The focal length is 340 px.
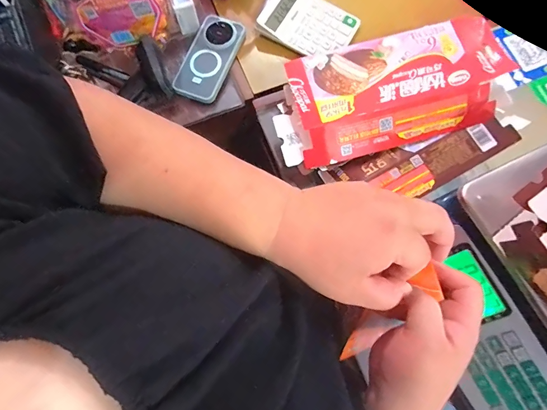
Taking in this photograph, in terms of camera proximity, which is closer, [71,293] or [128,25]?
[71,293]

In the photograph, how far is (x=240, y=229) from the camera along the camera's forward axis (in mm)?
244

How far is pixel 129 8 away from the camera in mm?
509

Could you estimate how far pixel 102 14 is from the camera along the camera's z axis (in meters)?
0.504

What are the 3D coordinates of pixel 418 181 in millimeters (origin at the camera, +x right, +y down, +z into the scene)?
(218, -35, 507)

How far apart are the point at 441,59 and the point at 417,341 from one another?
0.432 metres

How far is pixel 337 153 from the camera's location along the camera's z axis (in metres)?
0.507

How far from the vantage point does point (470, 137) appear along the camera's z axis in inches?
20.53

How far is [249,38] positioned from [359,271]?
539mm

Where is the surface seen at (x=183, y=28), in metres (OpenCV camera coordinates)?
(-0.161, -0.318, 0.605)

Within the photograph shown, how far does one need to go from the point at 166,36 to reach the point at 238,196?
1.586ft

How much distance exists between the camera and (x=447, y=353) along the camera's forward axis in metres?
0.244

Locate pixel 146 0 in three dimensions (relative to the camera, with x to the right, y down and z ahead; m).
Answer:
(-0.192, -0.309, 0.508)

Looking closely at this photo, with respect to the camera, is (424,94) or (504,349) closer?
(504,349)

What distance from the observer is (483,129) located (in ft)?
1.716

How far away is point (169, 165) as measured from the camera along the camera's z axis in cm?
23.9

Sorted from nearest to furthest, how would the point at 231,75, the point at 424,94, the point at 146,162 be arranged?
the point at 146,162 < the point at 424,94 < the point at 231,75

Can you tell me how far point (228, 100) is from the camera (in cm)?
60.2

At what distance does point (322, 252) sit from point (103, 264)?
0.528ft

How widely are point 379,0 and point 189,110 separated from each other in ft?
2.582

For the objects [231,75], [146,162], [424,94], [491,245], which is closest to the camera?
[146,162]

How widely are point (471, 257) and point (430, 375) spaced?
0.258 m

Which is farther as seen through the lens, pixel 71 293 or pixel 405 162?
pixel 405 162
